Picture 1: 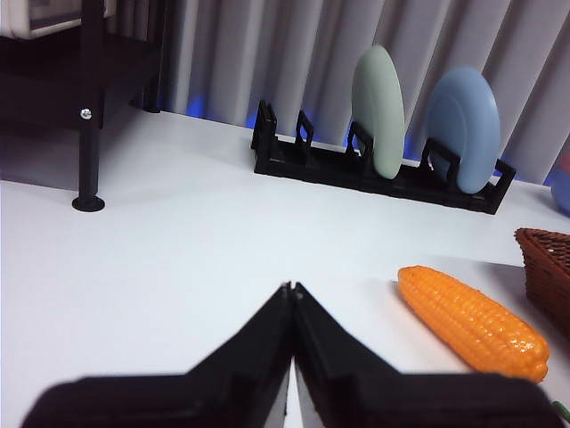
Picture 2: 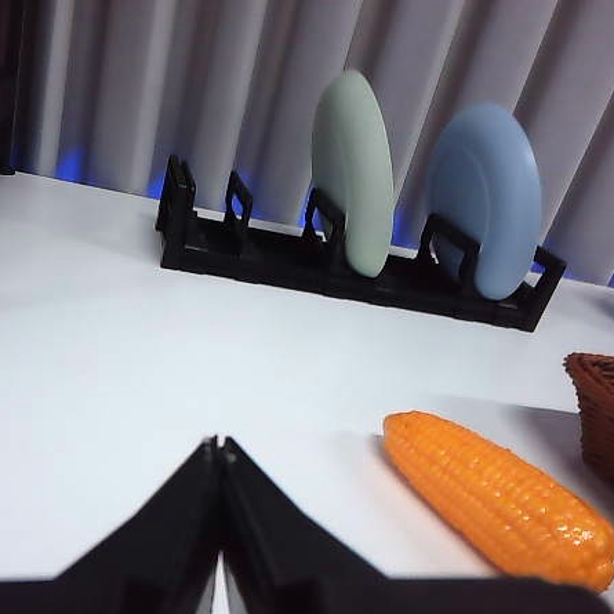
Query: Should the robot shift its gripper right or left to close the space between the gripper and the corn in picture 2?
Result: Right.
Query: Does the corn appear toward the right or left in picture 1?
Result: Right.
